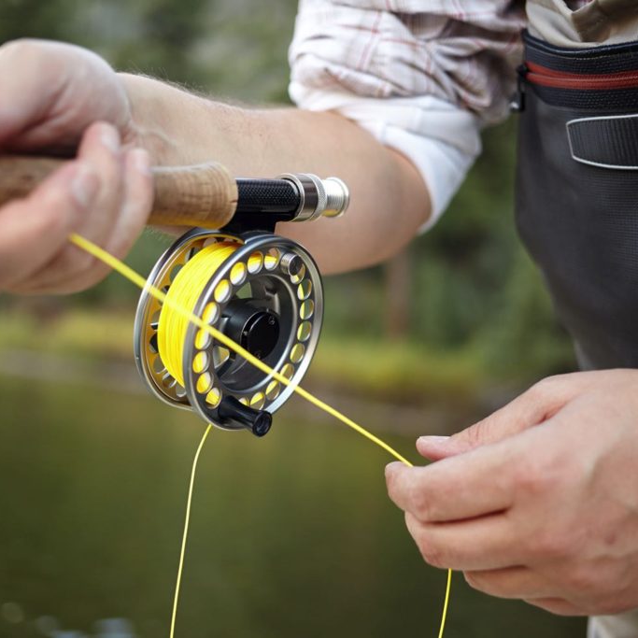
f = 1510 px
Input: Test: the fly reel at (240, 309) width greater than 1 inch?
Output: yes
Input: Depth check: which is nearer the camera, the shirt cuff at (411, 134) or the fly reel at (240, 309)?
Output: fly reel
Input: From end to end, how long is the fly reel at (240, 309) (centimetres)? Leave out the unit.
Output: 11.1
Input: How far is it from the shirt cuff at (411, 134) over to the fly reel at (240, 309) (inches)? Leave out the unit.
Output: 7.6
